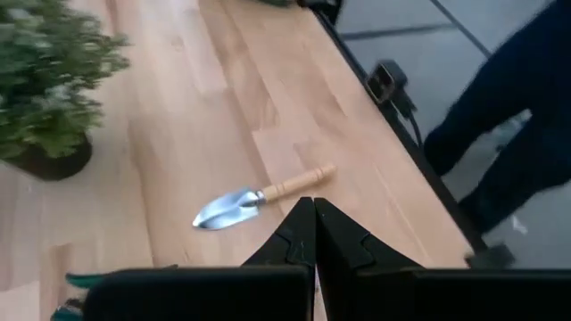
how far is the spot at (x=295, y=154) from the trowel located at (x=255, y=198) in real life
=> ~8.3cm
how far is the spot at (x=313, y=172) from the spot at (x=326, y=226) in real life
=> ~25.9cm
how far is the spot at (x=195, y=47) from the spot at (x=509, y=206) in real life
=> ~110.3cm
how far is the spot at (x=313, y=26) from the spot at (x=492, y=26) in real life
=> ~256.6cm
